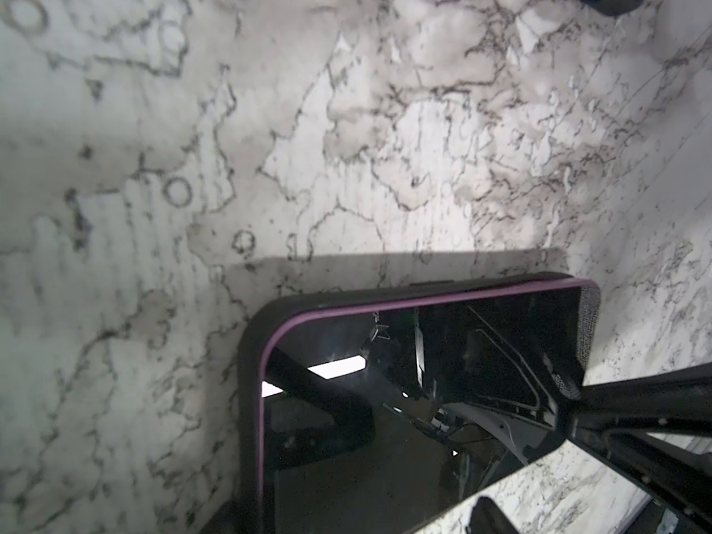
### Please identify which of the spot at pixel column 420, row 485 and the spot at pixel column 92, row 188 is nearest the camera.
Going with the spot at pixel column 92, row 188.

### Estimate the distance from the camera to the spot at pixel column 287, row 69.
Its depth is about 0.086m.

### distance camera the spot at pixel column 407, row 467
It's 0.111m away.

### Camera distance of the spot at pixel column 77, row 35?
Looks like 0.064m.

